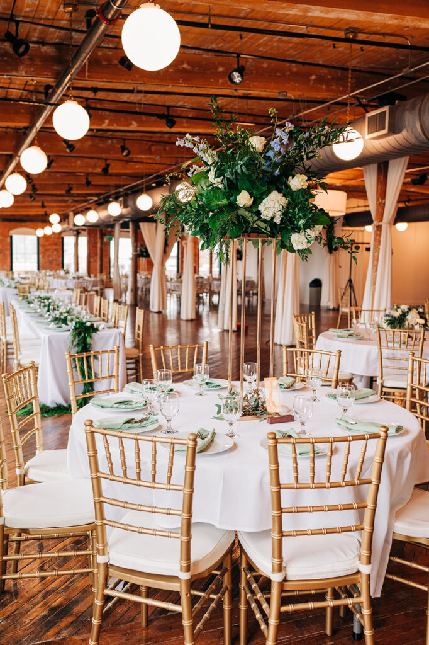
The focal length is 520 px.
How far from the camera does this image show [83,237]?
83.7 ft

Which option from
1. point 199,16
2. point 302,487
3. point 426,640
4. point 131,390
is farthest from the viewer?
point 199,16

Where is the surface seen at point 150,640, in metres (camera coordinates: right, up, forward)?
(-0.27, -1.37, 2.26)

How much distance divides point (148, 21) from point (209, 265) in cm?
2208

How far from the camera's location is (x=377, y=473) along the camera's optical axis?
1883 mm

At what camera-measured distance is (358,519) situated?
7.07 feet

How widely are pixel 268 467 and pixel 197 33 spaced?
4703 mm

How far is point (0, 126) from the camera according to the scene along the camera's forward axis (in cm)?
890

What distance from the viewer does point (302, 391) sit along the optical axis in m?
3.13

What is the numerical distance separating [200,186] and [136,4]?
3055 mm

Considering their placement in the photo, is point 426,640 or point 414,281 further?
point 414,281

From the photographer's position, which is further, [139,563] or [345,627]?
[345,627]

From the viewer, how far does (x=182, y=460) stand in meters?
2.15

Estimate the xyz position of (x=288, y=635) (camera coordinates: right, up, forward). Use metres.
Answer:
(0.32, -1.37, 2.29)

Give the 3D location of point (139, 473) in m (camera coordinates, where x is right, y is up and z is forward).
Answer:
(-0.28, -0.56, 1.94)

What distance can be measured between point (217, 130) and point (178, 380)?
445 cm

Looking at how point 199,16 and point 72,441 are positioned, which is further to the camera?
point 199,16

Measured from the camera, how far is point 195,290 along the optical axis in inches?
531

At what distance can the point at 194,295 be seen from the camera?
13250mm

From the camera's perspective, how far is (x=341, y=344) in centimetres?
526

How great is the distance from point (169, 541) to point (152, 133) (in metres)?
8.63

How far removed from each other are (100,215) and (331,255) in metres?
7.55

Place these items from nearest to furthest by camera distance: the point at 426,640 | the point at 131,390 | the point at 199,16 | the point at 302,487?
the point at 302,487
the point at 426,640
the point at 131,390
the point at 199,16
